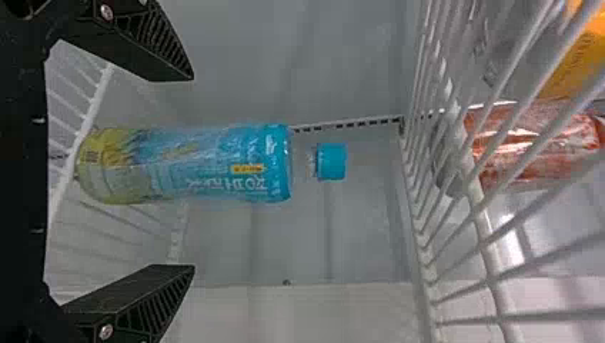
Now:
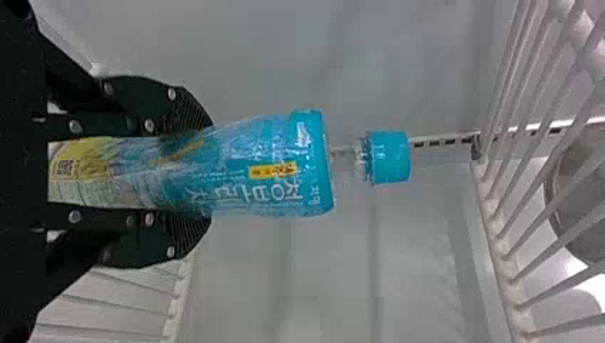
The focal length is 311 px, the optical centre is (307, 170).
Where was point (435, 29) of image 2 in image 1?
[368, 43]
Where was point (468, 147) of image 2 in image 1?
[396, 126]
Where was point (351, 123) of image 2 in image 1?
[311, 106]
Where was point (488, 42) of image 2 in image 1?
[403, 53]
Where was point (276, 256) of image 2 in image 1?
[252, 209]
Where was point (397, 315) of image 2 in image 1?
[342, 246]
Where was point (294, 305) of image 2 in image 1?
[267, 243]
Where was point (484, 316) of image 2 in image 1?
[401, 243]
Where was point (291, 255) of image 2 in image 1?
[264, 207]
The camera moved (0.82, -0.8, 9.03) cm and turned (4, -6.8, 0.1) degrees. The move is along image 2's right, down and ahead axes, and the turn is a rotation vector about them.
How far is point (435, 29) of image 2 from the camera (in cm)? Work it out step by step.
Match in image 1: (368, 43)
Lens distortion: small
Corrected for the turn = (368, 43) rotated by (-4, 6.8, -0.1) degrees = (405, 64)
Disparity in y = 64 - 29 = 35 px
Pixels from centre = 64 - 170 = -106 px
Depth = (focal length · move down - pixels from centre · move ahead) / disparity = (311 · (-0.8) - (-106) · 9.03) / 35 = (-248.8 - (-957.18)) / 35 = 708.38 / 35 = 20.2 cm
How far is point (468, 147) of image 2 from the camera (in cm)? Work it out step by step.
Match in image 1: (396, 126)
Lens distortion: small
Corrected for the turn = (396, 126) rotated by (-4, 6.8, -0.1) degrees = (437, 146)
Disparity in x = 437 - 468 = -31 px
Pixels from centre = 437 - 307 = 130 px
Depth = (focal length · move right - pixels from centre · move ahead) / disparity = (311 · 0.82 - 130 · 9.03) / (-31) = (255.02 - 1173.9) / (-31) = -918.88 / (-31) = 29.6 cm
